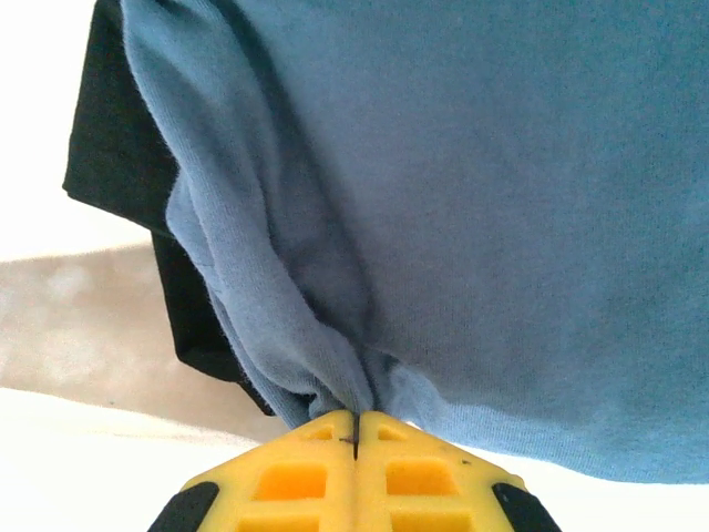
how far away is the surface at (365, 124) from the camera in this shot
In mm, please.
Somewhere near 108 mm.
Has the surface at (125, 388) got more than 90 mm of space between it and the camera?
Yes.
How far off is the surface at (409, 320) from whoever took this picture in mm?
Maybe 115 mm.
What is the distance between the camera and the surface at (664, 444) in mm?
Approximately 101 mm.
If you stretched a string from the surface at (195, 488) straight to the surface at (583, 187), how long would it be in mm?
Around 99 mm, point to point.
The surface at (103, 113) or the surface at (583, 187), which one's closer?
The surface at (583, 187), by the look of it.
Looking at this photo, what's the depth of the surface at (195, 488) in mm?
It's 63 mm away.
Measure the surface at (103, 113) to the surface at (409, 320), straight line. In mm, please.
Looks like 135 mm.
